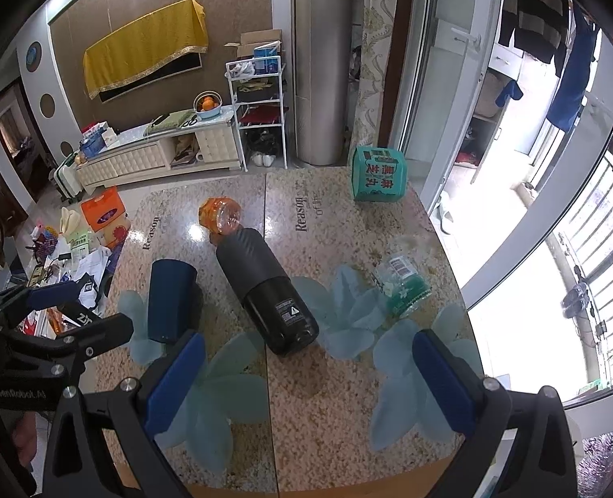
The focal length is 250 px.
Of the point at (x=205, y=289) and the point at (x=364, y=94), the one farther from the camera is the point at (x=364, y=94).
From the lens, the point at (x=204, y=111) is about 54.7 in away.
In this image, the depth of the point at (x=386, y=212) is roughly 18.3 in.
The photo places the point at (x=162, y=409) at a depth of 2.5 in.
